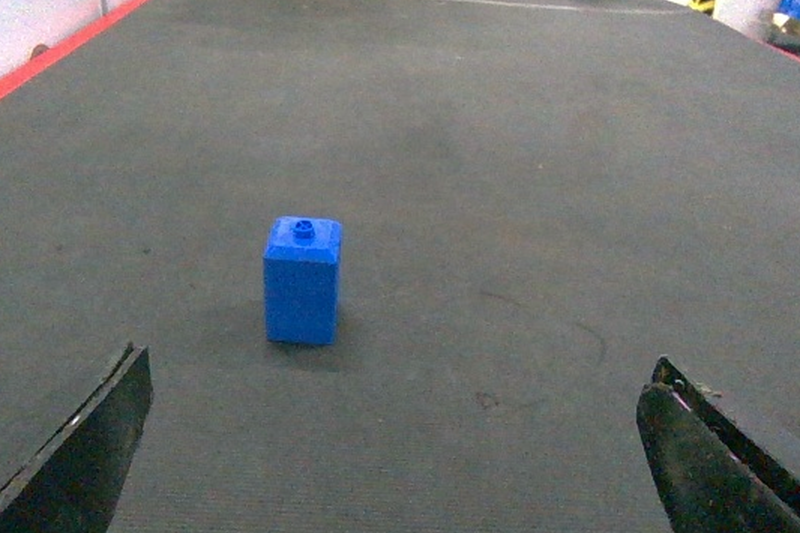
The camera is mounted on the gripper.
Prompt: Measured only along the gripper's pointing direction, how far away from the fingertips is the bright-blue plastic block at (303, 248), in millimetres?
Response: roughly 230 mm

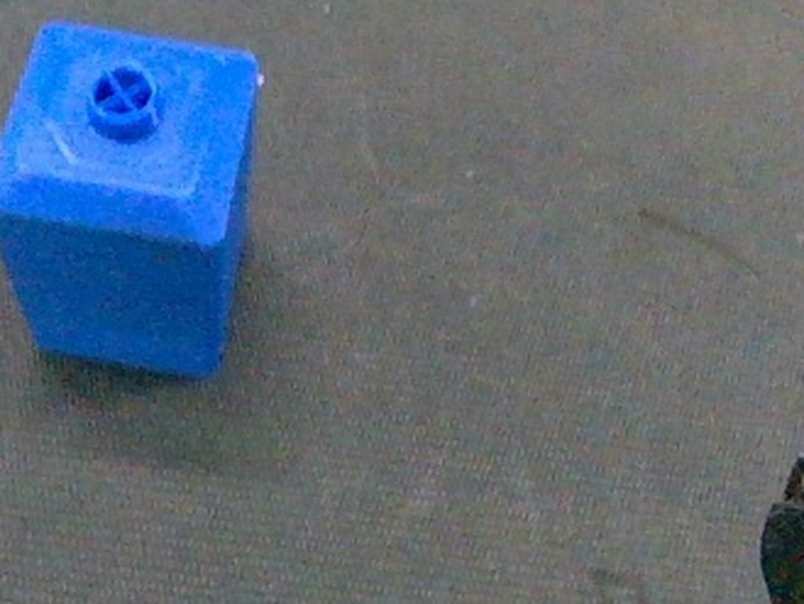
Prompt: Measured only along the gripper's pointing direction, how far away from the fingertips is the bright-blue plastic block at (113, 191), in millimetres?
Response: roughly 81 mm

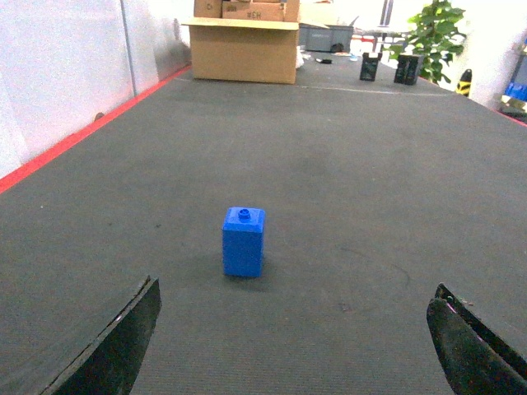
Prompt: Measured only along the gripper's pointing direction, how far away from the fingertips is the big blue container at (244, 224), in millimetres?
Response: roughly 230 mm

